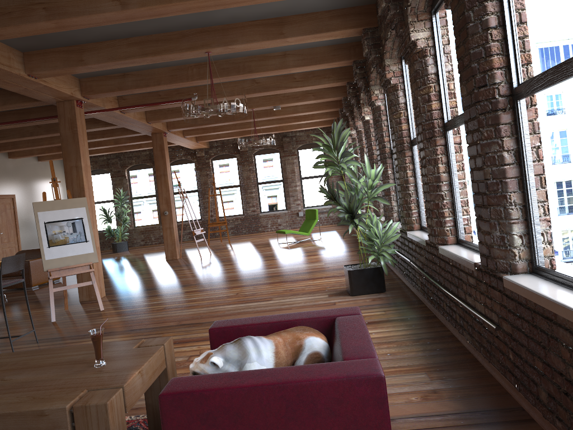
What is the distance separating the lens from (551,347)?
2.30 meters

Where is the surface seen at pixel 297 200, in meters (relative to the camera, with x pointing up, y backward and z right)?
(-0.27, -16.63, 0.38)

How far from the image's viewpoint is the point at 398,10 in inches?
173

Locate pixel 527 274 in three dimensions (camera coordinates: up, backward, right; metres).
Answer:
(-0.46, -2.77, 1.35)

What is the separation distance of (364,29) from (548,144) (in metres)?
3.82

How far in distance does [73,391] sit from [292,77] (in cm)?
737

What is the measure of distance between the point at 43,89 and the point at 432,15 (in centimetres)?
522

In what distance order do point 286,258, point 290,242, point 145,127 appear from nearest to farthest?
point 286,258
point 145,127
point 290,242

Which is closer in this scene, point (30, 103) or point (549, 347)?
point (549, 347)

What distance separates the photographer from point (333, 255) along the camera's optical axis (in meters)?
9.53

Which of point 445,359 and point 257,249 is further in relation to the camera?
point 257,249

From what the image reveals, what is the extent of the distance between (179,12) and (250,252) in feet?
25.0

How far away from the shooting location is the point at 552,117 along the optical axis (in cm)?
239

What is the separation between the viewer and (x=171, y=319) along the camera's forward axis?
572cm

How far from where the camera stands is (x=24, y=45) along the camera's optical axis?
588cm

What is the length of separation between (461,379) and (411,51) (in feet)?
9.15

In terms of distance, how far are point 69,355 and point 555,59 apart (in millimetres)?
2919

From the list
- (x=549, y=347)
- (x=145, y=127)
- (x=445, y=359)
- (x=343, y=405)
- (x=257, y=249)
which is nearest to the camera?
(x=343, y=405)

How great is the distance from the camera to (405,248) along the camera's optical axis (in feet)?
19.7

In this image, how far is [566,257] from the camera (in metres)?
2.42

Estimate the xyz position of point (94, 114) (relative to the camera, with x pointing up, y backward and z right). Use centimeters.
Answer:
(139, -886, -344)

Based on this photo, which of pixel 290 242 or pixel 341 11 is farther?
pixel 290 242

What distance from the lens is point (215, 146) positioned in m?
16.7
